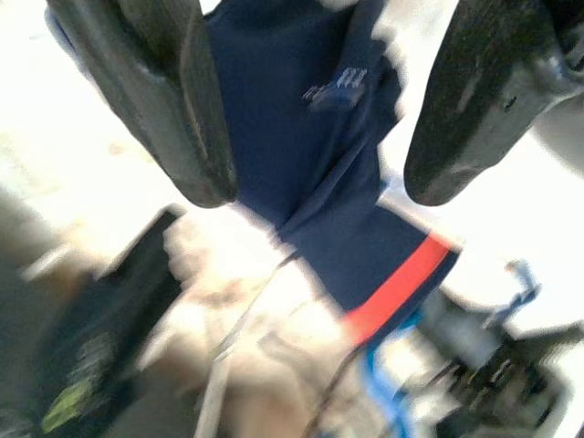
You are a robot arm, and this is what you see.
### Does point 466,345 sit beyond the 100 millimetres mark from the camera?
Yes.

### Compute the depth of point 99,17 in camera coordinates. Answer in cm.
About 6.2 centimetres.

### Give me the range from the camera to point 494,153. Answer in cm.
About 7.2 centimetres.

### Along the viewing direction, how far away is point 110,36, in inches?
About 2.4 inches.

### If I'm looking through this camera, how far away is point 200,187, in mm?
About 86 millimetres.

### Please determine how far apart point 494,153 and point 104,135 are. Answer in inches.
About 42.7 inches.

